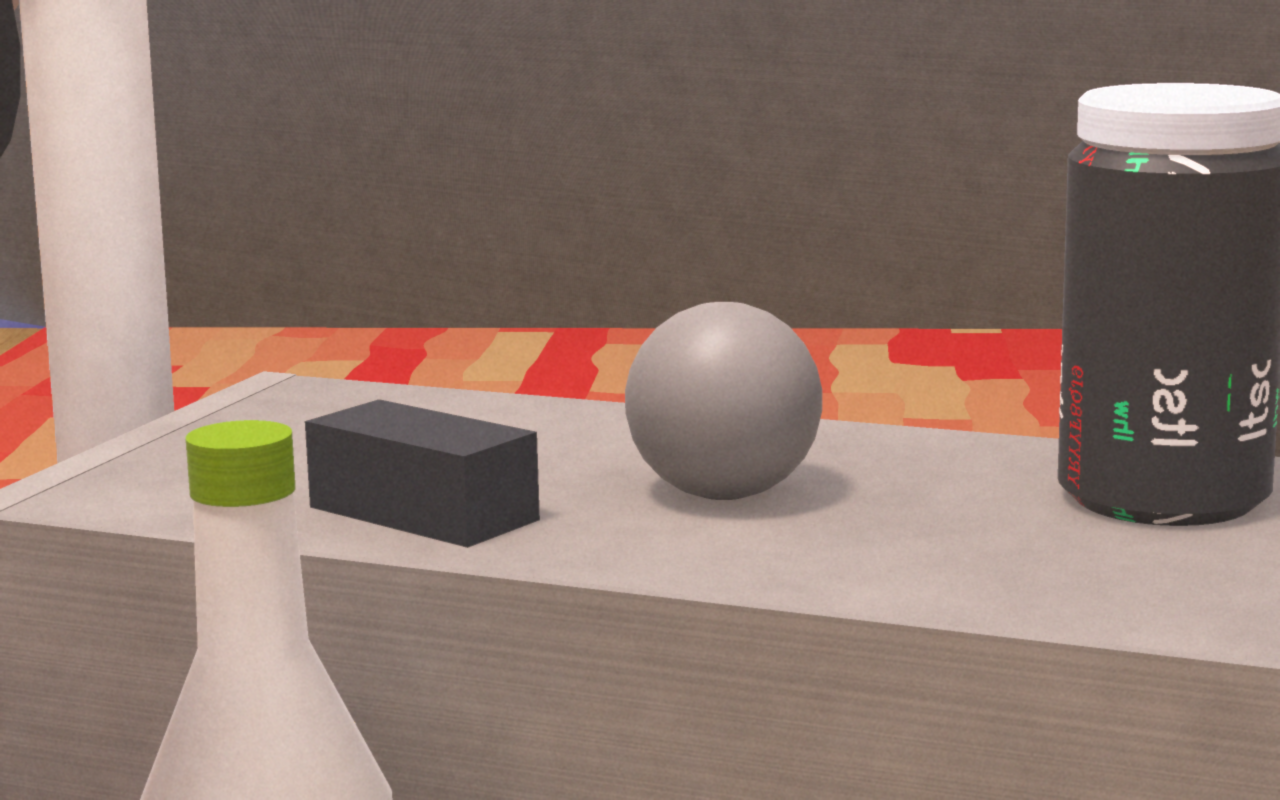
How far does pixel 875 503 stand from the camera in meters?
0.725

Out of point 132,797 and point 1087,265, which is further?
point 132,797

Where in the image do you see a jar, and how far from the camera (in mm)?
(1171, 303), 672 mm

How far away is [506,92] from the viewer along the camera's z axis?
4484mm

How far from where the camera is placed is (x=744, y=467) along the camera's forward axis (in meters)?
0.704

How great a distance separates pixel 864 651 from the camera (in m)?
0.621

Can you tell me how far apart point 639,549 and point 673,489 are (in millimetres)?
65

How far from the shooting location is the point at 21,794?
29.63 inches

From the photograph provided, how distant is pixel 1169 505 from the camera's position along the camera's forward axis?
2.259ft

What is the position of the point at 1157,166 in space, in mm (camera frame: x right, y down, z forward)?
(160, -72, 665)

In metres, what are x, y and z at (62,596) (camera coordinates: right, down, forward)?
(-0.194, 0.066, 0.724)

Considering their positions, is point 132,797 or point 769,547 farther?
point 132,797

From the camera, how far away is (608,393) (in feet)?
6.072

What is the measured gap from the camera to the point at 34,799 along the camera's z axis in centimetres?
75.1

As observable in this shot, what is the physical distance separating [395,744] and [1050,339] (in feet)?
4.632

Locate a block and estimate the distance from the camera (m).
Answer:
[423,471], 0.693 m

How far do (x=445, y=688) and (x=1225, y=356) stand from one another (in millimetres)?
266

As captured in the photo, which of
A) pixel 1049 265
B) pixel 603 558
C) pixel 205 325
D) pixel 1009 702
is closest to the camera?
pixel 1009 702

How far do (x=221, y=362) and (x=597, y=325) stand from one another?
251.5 cm
